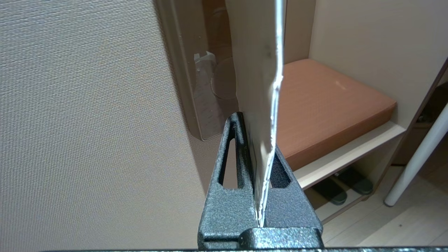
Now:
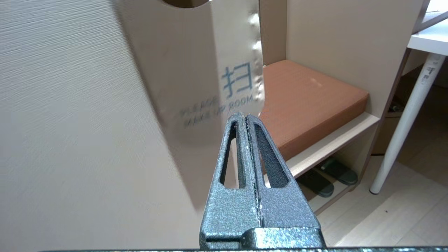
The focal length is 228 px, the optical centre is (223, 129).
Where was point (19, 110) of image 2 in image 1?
[30, 115]
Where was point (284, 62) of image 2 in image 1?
[306, 61]
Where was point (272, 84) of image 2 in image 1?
[291, 84]
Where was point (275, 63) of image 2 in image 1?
[297, 61]
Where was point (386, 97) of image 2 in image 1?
[417, 108]
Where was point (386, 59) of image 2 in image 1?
[422, 67]
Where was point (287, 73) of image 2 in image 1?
[310, 73]
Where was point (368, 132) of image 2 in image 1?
[390, 142]
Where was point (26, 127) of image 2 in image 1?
[37, 134]
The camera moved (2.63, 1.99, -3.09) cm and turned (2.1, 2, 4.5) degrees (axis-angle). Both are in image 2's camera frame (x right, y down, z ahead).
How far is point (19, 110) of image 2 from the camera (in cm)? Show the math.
In image 1: (30, 115)
Lens distortion: small
Corrected for the turn = (30, 115) rotated by (-2.1, -2, -4.5) degrees = (16, 139)
Disparity in y = 139 - 110 = 29 px
Pixels from centre = 139 - 129 = 10 px
Depth = (focal length * move down - pixels from centre * move ahead) / disparity = (228 * 1.99 - 10 * (-3.09)) / 29 = (453.72 - (-30.9)) / 29 = 484.62 / 29 = 16.7 cm
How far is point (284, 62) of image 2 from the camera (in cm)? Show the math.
In image 1: (306, 61)
Lens distortion: small
Corrected for the turn = (306, 61) rotated by (-2.1, -2, -4.5) degrees = (291, 65)
Disparity in x = 291 - 284 = 7 px, too small to triangulate
Depth by eye ~ 105.7 cm
